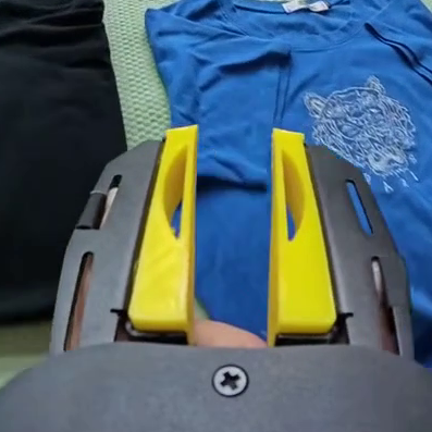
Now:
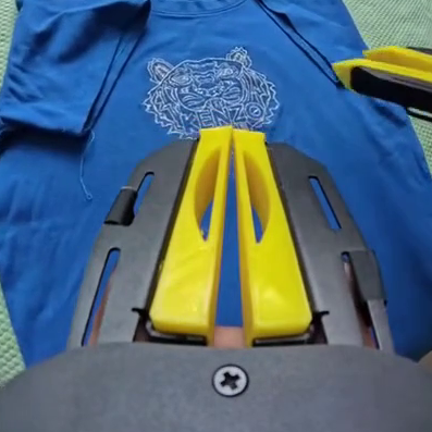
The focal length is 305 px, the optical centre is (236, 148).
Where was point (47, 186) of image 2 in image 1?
[215, 96]
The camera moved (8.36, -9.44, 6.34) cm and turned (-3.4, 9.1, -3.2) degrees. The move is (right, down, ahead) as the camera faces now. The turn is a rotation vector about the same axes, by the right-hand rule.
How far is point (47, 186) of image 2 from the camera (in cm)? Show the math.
Same point in image 1: (215, 96)
Lens distortion: too large to triangulate
Depth ≈ 20.5 cm
